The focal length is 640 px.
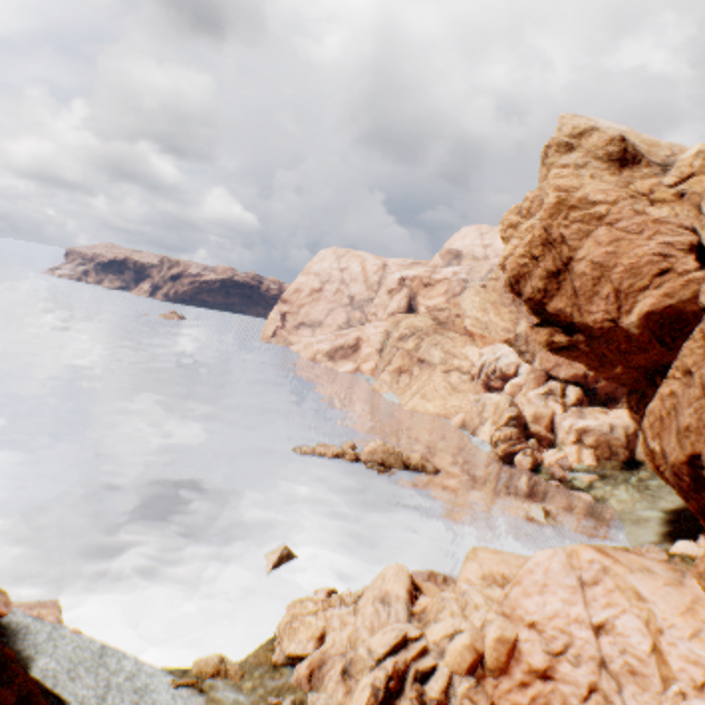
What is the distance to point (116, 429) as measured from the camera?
69.8m

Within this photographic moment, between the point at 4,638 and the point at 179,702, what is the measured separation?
8889 mm

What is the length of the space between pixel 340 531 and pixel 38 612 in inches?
1015

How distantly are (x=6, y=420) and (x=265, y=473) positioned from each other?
27569 millimetres

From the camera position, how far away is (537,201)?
209 feet

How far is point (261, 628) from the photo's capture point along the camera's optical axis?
1580 inches

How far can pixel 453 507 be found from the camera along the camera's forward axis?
224ft

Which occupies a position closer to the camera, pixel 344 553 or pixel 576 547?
pixel 576 547

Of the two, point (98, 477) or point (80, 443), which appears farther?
point (80, 443)

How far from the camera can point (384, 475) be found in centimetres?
7392

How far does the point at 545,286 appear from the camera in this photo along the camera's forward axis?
196 feet

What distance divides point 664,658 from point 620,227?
3668cm

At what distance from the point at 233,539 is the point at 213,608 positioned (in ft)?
32.1

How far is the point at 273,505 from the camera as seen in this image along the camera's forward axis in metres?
58.7

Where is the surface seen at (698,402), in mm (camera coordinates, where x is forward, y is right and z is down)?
(26503, 13310, 1673)

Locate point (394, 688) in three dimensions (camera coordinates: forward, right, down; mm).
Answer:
(31337, 1651, 14590)

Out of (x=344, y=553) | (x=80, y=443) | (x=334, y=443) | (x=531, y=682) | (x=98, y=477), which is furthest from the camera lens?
(x=334, y=443)

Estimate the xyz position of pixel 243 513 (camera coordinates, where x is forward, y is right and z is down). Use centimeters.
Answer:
(5567, -944, 1308)

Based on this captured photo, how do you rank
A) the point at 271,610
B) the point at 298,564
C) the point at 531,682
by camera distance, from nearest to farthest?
the point at 531,682, the point at 271,610, the point at 298,564

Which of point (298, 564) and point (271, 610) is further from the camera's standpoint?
point (298, 564)

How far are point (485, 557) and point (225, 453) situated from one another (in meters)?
39.0

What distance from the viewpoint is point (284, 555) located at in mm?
48745

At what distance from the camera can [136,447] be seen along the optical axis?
65686mm
